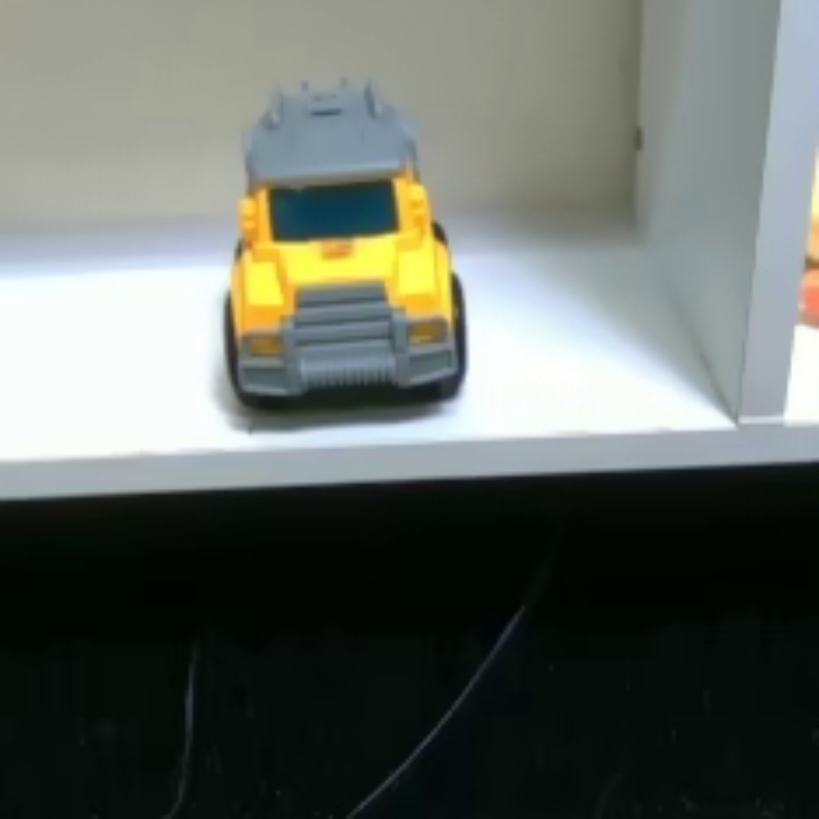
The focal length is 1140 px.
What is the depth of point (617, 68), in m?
0.42
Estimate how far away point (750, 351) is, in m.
0.28
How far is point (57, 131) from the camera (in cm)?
43.0
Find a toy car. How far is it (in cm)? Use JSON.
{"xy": [348, 316], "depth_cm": 27.5}
